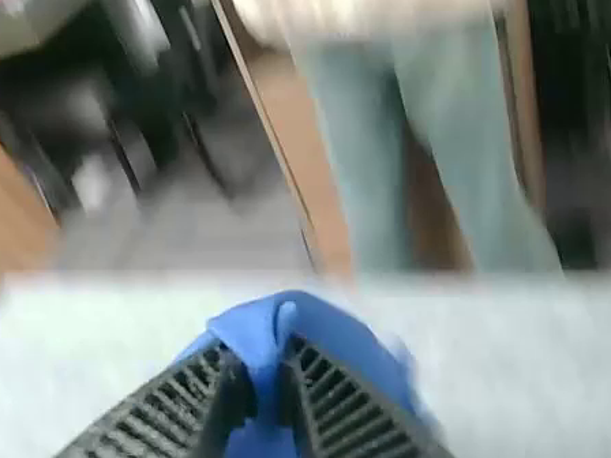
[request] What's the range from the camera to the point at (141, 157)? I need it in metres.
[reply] 2.35 meters
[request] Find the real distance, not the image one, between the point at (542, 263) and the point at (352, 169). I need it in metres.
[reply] 0.39 meters
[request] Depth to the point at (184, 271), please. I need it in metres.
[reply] 1.90 meters
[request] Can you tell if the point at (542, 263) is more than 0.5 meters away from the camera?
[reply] Yep
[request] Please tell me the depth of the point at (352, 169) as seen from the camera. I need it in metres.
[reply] 1.12 meters
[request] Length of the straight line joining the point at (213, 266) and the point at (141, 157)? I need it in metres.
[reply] 0.70 meters
